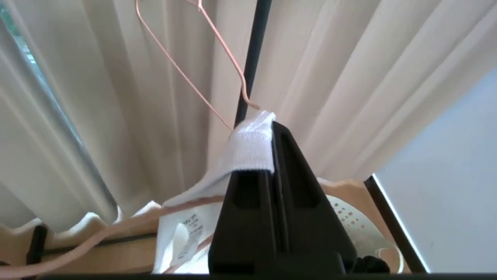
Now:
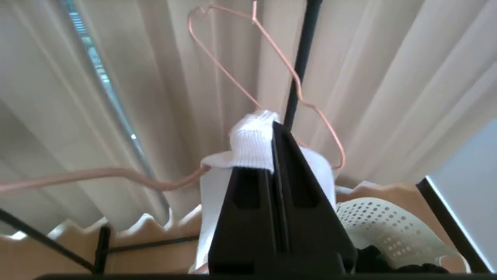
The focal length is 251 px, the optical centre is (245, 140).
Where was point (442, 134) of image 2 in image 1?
[387, 136]
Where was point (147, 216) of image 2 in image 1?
[92, 215]
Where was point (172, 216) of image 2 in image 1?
[121, 214]
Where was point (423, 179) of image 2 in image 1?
[370, 176]
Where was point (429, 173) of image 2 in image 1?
[376, 171]
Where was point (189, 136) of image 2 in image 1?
[139, 130]
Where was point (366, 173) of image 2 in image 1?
[320, 170]
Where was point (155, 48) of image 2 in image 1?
[96, 32]
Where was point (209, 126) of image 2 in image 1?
[160, 120]
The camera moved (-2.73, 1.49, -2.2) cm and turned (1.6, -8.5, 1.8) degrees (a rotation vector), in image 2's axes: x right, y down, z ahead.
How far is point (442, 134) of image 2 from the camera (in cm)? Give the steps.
Match in image 1: (387, 136)
Lens distortion: small
Corrected for the turn = (387, 136) rotated by (-1.6, 8.5, -1.8) degrees = (441, 137)
Disparity in y = 137 - 134 = 3 px, too small to triangulate
Estimated depth ≈ 108.4 cm
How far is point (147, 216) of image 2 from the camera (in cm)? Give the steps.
Match in image 1: (92, 215)
Lens distortion: small
Corrected for the turn = (92, 215) rotated by (-1.6, 8.5, -1.8) degrees = (140, 221)
Disparity in x = 140 - 147 = -7 px, too small to triangulate
Estimated depth ≈ 128.3 cm
